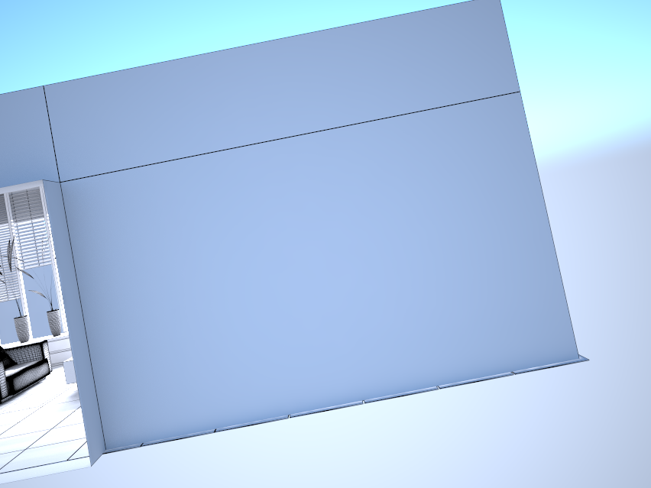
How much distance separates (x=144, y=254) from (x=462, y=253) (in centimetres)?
262

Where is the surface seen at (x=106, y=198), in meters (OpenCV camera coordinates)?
(-1.82, -0.37, 5.52)

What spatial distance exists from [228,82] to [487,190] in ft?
7.62

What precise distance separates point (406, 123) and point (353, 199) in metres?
0.77

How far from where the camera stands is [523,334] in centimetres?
561

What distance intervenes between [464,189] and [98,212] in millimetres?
3033

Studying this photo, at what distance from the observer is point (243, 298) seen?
5.57 meters

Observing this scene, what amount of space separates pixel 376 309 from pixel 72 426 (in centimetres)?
330

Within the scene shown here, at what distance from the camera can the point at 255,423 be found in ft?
18.2

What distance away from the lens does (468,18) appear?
5.53 metres

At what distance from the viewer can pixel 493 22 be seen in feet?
18.1

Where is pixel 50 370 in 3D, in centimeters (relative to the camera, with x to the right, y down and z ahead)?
(-406, 186, 999)

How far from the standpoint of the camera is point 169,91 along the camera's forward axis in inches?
217

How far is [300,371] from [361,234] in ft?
4.01

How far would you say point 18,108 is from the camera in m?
5.49

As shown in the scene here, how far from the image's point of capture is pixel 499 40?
5.53m

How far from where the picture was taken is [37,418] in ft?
24.1

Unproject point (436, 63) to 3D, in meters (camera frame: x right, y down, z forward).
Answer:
(0.93, -1.51, 5.53)
